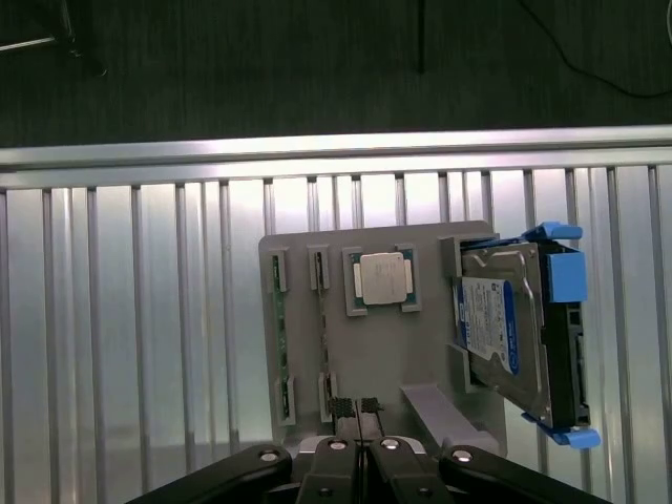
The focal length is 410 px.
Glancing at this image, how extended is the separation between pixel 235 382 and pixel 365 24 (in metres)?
1.216

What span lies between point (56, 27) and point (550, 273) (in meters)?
1.311

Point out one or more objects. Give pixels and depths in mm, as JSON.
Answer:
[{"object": "ram", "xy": [323, 348], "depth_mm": 360}, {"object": "slatted table", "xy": [138, 336], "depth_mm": 367}, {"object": "square processor chip", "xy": [383, 279], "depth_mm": 353}, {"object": "grey holder", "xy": [420, 362], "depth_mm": 365}]

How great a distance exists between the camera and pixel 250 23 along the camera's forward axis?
48.56 inches

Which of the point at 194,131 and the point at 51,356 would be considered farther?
the point at 194,131

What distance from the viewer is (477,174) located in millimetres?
381

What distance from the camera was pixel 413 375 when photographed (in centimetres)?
36.5

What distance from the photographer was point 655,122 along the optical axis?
1.268 m

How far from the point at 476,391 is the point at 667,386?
206 mm

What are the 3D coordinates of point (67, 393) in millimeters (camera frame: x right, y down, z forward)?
(-238, 122, 364)

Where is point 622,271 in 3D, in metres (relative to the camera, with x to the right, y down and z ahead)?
(0.268, 0.014, 0.382)

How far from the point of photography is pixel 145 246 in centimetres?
37.0

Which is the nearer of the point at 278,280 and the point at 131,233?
the point at 278,280

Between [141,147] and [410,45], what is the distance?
3.643ft

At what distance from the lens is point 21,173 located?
36.8 centimetres

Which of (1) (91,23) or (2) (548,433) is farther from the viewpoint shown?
(1) (91,23)

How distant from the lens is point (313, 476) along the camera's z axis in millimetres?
89

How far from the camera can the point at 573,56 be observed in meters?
1.275
